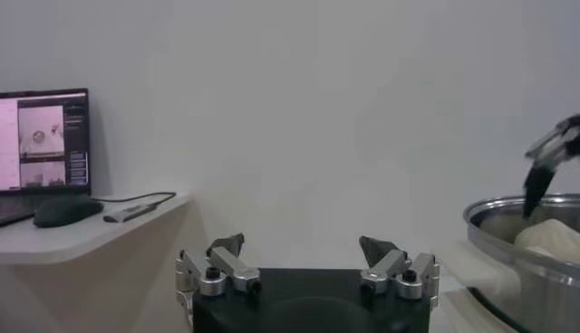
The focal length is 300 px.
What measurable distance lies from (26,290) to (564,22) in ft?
4.566

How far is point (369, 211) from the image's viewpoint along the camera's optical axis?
650 mm

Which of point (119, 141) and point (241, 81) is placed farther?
point (119, 141)

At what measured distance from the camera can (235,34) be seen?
25.48 inches

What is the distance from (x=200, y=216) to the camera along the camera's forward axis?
2.298ft

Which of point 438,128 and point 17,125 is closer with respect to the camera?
point 438,128

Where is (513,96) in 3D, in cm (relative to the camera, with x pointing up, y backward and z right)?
(14.4, -59.4, 44.7)

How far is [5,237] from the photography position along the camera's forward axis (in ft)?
1.402

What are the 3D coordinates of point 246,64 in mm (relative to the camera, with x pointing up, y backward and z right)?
(225, -650, -97)

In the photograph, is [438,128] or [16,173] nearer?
[438,128]

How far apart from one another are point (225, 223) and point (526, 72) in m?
0.708

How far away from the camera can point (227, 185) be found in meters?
0.684

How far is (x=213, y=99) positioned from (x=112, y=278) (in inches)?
20.62

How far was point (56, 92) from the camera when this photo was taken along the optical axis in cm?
67.9

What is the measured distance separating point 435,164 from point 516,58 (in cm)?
25.8

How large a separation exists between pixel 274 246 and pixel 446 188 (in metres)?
0.396

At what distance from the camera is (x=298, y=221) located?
67.1cm

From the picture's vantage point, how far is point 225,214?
69.2 centimetres

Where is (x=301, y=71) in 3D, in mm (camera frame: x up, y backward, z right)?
(205, -638, 21)

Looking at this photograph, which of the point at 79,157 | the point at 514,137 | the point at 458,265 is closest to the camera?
the point at 458,265

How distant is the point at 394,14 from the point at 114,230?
0.648 meters

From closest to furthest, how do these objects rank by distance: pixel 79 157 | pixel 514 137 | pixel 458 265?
pixel 458 265
pixel 514 137
pixel 79 157

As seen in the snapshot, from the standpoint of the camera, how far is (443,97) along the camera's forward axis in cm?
61.0
